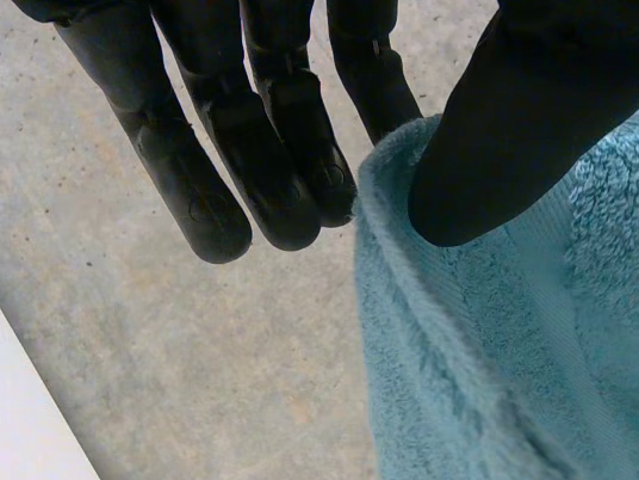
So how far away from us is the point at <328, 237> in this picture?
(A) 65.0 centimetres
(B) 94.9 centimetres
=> (A)
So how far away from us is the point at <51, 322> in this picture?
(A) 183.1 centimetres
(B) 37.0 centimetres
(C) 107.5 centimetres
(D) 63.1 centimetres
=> (D)
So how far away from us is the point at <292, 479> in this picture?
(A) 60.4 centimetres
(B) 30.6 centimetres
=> (A)
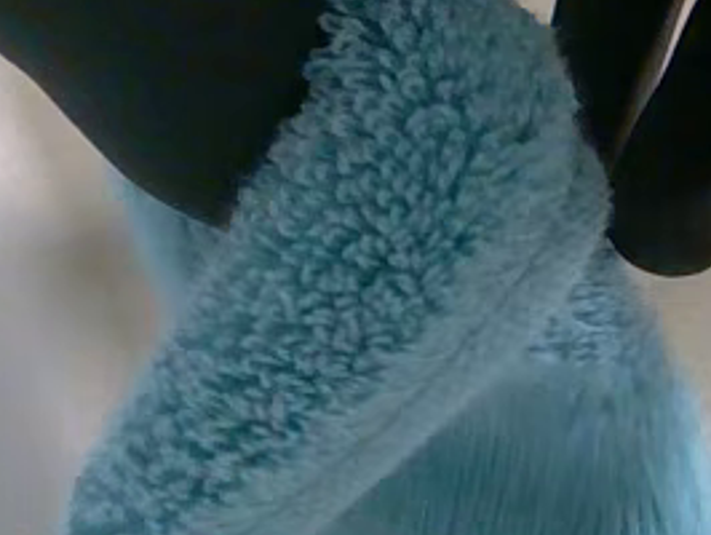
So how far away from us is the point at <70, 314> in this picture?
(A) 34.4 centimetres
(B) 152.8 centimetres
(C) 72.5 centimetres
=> (C)
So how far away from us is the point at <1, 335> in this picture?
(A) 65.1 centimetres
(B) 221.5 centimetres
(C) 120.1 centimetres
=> (A)
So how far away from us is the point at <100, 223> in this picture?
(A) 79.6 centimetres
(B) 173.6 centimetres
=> (A)
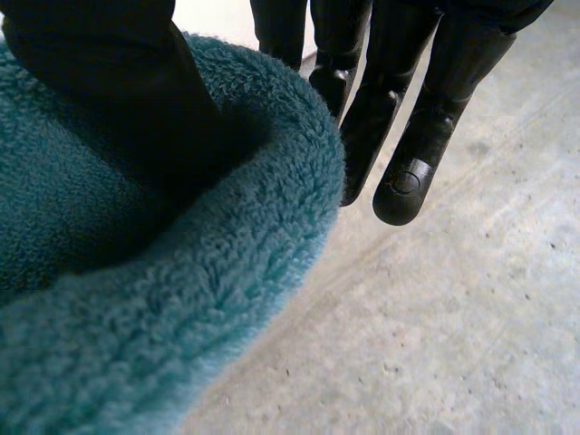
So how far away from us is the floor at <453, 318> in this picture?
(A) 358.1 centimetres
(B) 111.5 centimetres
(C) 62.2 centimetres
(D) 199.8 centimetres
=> (C)
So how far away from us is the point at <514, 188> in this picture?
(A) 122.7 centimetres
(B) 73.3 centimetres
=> (B)
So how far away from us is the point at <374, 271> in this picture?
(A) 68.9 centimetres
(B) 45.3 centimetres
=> (A)
